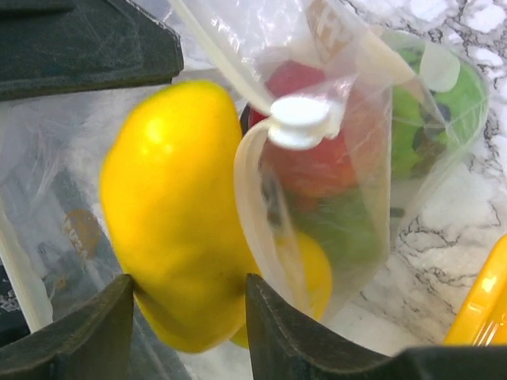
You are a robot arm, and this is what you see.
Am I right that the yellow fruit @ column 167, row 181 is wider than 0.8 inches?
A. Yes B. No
A. Yes
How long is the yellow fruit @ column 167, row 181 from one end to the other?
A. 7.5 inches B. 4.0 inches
B. 4.0 inches
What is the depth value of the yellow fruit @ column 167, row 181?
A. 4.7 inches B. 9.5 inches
A. 4.7 inches
